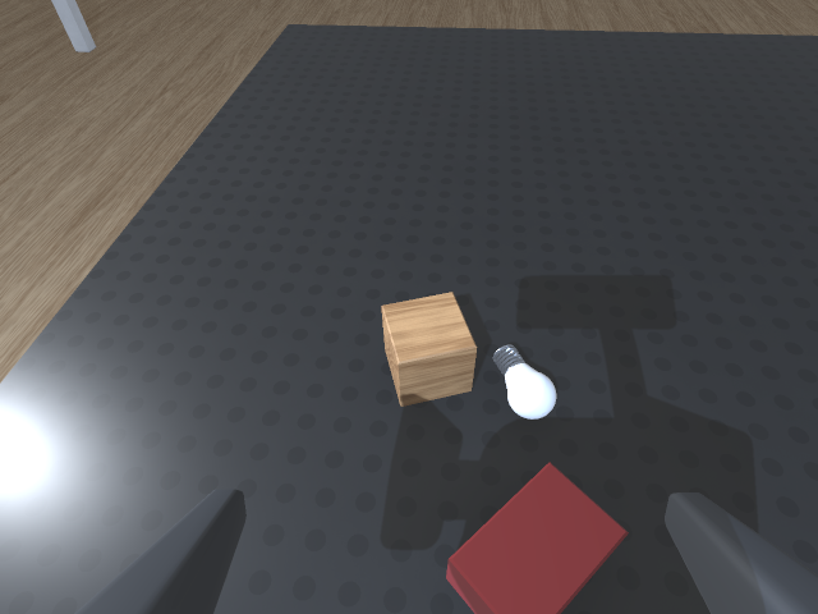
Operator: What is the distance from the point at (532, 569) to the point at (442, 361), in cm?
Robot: around 9.7 cm
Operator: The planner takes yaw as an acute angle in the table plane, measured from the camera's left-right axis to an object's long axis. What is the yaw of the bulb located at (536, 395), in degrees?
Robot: around 68 deg
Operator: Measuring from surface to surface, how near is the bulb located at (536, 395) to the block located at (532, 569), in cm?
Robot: around 3.1 cm
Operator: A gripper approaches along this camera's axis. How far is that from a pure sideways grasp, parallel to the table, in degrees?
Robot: around 47 deg
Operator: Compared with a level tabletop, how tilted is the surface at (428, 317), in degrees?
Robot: around 0 deg
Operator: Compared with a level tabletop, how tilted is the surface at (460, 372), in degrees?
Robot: around 90 deg
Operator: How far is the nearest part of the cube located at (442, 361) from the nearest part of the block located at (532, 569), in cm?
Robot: around 6.0 cm
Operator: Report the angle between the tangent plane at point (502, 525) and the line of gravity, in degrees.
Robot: around 90 deg
